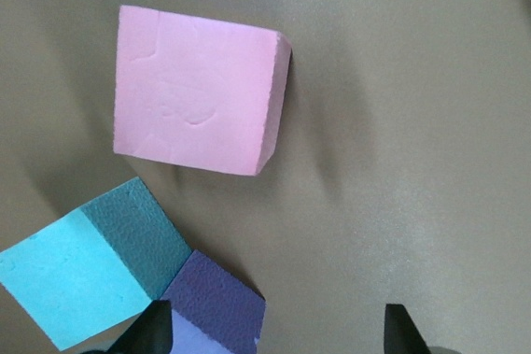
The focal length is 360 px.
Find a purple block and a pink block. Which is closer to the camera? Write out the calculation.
Purple block: pixel (210, 340), depth ~ 18.2 cm
Pink block: pixel (197, 101), depth ~ 14.9 cm
Comparison: 14.9 < 18.2
Answer: pink block
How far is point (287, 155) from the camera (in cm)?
21.4
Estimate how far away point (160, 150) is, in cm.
15.5
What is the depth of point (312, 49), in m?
0.197
